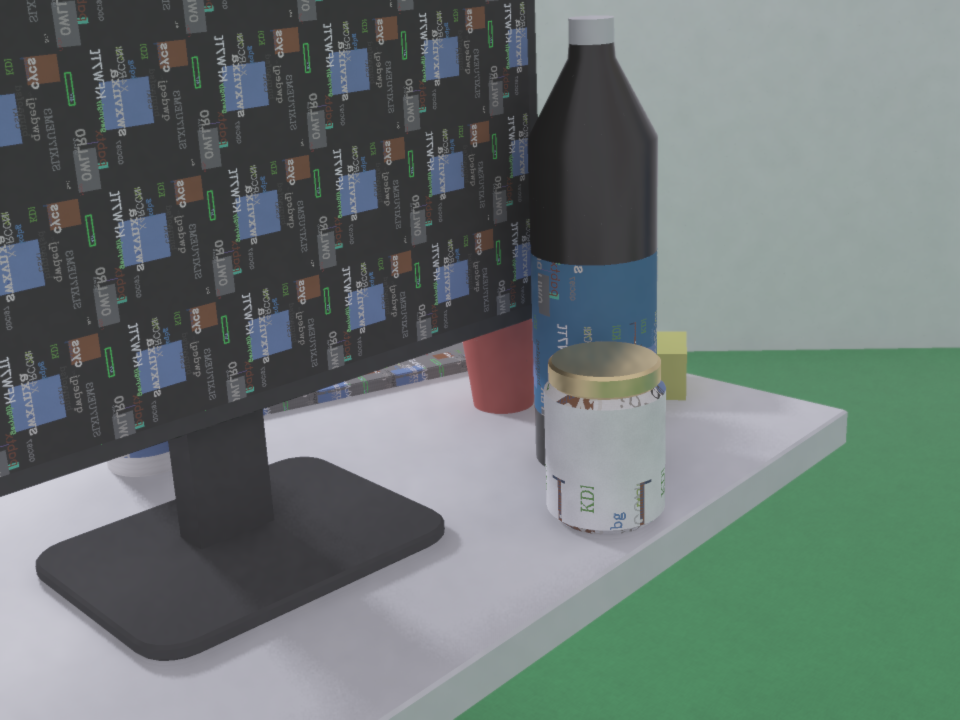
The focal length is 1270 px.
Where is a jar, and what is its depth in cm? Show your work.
Pixel: (605, 437)
Edges: (605, 341), (605, 533)
Apparent size = 533 - 341 = 192 px
Real size ≈ 12.4 cm
Distance from the camera = focal length × real size / apparent size = 1270 × 12.4 / 192 = 82.0 cm
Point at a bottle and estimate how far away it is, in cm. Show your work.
Pixel: (591, 208)
Edges: (530, 242), (656, 238)
Apparent size = √((656 - 530)² + (242 - 238)²) = 126 px
Real size ≈ 8.5 cm
Distance from the camera = focal length × real size / apparent size = 1270 × 8.5 / 126 = 85.7 cm
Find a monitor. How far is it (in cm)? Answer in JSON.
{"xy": [244, 272], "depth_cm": 76.3}
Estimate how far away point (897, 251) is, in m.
3.709
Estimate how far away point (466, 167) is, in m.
0.868
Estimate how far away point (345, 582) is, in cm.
76.5
